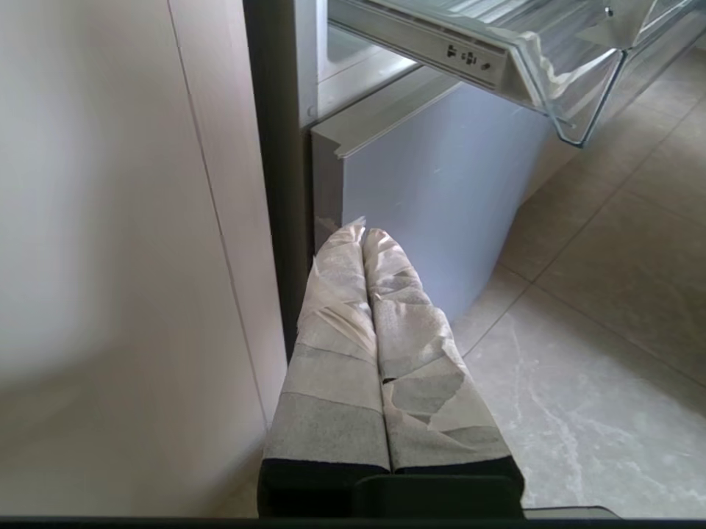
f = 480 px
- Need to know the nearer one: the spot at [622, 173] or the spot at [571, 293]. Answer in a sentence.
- The spot at [571, 293] is nearer the lens.
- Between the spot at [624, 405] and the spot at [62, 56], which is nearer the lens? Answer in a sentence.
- It's the spot at [62, 56].
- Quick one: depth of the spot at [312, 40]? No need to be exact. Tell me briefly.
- Around 45 cm.
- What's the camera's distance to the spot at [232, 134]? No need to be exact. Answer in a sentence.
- Its depth is about 46 cm.
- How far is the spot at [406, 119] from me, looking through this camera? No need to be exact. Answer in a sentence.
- It's roughly 53 cm from the lens.
